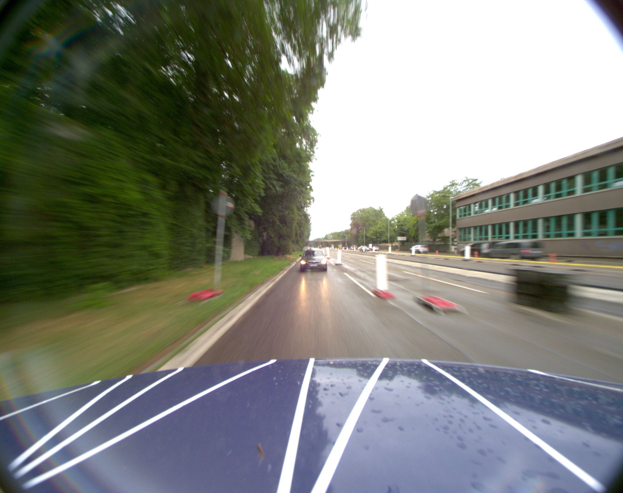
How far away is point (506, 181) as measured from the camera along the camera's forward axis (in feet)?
97.2

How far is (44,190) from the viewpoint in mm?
4727

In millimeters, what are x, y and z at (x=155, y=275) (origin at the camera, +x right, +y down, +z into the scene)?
(-5017, 852, 6963)

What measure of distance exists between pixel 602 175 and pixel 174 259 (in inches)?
1582

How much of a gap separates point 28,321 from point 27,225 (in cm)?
193

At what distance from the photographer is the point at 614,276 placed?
32.3ft

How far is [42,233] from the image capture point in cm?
466

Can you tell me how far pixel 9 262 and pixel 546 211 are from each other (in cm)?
3896

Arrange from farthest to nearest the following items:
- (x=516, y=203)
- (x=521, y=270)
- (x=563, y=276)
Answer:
(x=516, y=203) > (x=521, y=270) > (x=563, y=276)

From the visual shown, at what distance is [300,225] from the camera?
4942 cm

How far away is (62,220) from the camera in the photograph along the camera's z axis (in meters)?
4.90

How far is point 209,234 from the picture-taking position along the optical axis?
45.5 feet

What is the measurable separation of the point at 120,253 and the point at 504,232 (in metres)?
40.5

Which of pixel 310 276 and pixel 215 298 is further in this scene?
pixel 310 276

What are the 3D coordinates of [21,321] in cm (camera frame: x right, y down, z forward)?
(-518, 129, 389)

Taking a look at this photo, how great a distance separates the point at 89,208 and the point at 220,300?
3866 mm

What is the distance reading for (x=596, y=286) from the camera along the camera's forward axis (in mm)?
7845

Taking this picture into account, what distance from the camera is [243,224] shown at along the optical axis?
15.2 metres

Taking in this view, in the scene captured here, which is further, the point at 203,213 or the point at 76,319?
the point at 203,213

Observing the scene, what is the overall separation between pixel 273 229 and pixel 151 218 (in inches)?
879

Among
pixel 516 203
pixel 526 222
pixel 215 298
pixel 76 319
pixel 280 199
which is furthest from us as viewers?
pixel 526 222

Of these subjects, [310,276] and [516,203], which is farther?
[516,203]

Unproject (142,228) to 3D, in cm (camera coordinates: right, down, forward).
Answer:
(-496, -59, 638)
